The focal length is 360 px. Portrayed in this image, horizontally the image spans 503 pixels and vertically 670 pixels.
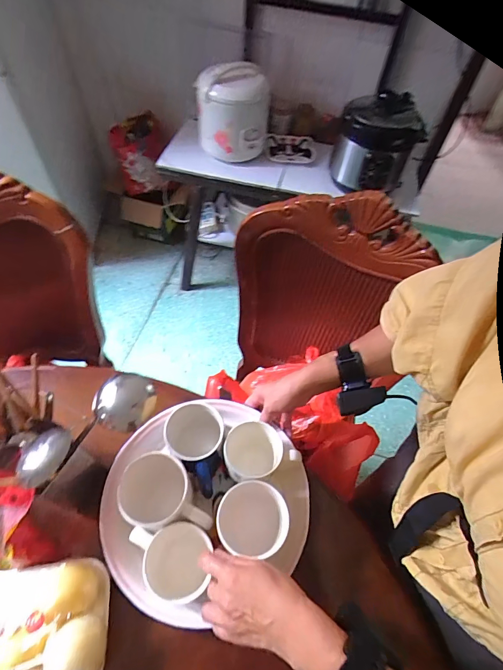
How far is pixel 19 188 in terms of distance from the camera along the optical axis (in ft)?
2.11

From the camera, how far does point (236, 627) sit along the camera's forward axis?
0.37m

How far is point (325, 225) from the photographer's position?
0.66 metres

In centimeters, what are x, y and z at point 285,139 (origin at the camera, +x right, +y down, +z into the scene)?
(14.7, -84.4, 157.3)

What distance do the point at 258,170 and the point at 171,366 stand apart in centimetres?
88.2

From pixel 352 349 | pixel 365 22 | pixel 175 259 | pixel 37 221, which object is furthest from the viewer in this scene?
pixel 175 259

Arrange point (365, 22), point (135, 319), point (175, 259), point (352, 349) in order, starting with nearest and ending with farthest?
point (352, 349), point (365, 22), point (135, 319), point (175, 259)

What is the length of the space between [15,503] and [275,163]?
1.40 m

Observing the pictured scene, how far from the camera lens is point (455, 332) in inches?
15.18

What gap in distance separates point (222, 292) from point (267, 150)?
0.67 metres

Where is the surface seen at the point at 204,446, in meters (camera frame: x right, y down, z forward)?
(-0.074, 0.175, 0.572)

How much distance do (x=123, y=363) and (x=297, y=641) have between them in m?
1.36

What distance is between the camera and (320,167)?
1474 mm

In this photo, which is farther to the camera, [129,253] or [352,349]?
[129,253]

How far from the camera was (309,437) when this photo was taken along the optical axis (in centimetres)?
76.3

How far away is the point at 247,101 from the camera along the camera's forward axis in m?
1.39

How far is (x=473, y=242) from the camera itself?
237.5 centimetres

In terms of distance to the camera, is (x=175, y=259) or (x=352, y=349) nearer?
(x=352, y=349)

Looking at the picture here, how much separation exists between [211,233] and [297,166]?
505 millimetres

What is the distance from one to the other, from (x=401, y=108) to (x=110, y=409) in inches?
51.73

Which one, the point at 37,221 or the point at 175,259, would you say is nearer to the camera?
the point at 37,221

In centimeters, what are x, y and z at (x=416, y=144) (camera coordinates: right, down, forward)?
(57.5, -66.3, 126.6)

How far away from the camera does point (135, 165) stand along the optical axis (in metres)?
1.78
